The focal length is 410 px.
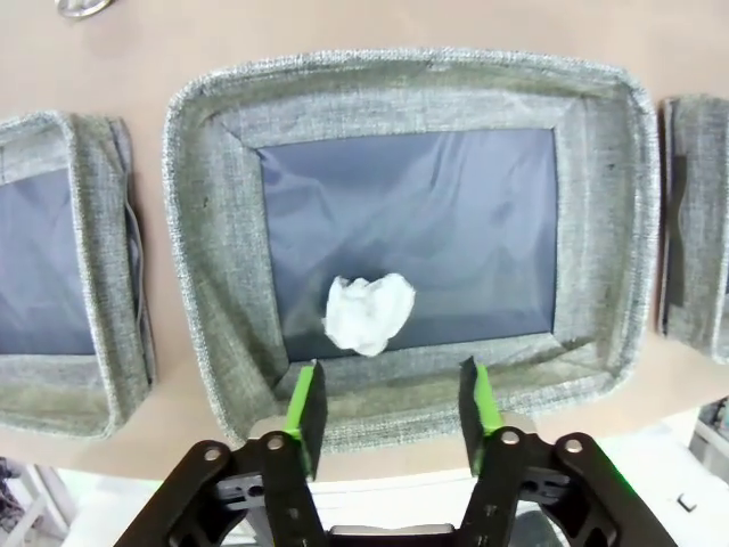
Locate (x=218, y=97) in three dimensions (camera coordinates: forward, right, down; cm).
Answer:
(20.1, -8.2, -10.1)

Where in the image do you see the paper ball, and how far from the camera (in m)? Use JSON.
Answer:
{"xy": [367, 313], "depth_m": 0.275}

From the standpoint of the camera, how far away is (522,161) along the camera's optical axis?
276mm

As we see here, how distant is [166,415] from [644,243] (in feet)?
1.276

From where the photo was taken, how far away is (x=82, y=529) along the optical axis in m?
0.372

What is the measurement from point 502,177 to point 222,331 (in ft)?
0.708

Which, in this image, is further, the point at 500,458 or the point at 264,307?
the point at 264,307

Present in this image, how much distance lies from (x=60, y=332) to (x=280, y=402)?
20.5 centimetres

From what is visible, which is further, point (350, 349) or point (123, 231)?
point (350, 349)

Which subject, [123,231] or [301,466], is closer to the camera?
[301,466]

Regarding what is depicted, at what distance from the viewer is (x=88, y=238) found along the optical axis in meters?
0.206

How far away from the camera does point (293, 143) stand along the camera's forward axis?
26.2cm

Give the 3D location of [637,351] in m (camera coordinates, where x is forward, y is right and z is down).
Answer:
(0.245, 0.189, 0.049)

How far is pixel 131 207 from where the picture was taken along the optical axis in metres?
0.268

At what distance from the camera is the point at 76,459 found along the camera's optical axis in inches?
12.57

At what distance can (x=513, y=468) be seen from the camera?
9.3 cm

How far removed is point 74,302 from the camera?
0.908 ft

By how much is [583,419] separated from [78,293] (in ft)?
1.512
